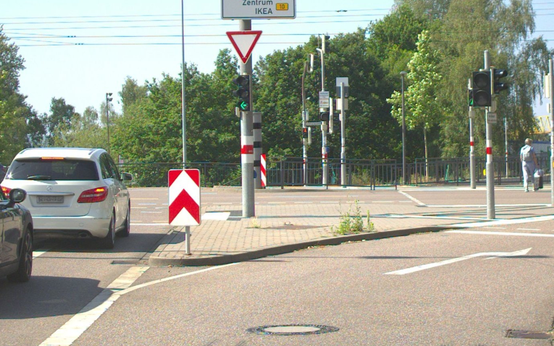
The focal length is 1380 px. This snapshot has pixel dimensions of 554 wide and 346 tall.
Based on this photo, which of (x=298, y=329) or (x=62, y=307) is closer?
(x=298, y=329)

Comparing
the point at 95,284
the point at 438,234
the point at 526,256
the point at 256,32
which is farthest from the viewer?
the point at 256,32

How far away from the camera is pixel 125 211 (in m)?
21.2

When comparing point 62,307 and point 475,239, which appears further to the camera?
point 475,239

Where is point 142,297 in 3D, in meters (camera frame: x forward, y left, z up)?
(14.42, 1.40, -1.29)

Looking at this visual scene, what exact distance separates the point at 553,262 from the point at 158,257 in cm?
564

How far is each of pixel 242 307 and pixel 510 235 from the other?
11567 mm

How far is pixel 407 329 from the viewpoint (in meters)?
11.8

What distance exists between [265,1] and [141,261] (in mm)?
12469

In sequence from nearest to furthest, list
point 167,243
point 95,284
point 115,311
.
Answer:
point 115,311
point 95,284
point 167,243

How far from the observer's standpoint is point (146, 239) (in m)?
23.0

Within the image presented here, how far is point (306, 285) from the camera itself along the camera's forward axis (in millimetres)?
15731

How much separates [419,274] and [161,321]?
17.5ft

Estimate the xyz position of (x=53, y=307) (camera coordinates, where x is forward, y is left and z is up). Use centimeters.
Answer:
(1367, 221, -132)

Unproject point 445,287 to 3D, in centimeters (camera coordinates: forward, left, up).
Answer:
(1534, -188, -127)

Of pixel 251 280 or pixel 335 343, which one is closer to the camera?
pixel 335 343

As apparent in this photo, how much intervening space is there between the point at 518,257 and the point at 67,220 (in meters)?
6.60

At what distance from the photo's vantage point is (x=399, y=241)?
74.2 feet

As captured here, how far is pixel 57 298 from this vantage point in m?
14.6

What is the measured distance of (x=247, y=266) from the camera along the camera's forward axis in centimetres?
1835

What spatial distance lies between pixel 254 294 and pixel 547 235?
10454mm

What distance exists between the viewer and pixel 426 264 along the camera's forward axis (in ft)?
60.2

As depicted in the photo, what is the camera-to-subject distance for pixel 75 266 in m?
18.3
